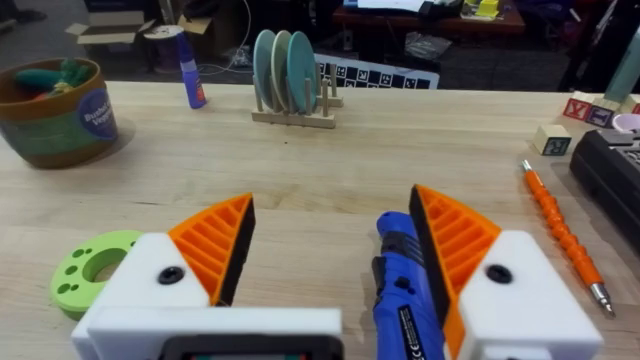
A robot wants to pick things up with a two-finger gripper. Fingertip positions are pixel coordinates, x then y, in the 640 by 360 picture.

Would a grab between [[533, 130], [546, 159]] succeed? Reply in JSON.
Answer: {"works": true}

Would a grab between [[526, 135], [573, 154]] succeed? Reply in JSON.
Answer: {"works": true}

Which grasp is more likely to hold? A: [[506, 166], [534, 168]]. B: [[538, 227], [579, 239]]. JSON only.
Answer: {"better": "B", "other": "off_balance"}

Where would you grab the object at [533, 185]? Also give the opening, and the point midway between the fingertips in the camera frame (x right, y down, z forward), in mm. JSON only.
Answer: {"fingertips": [[534, 219], [568, 220]], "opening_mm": 35, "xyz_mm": [243, 49, 392]}

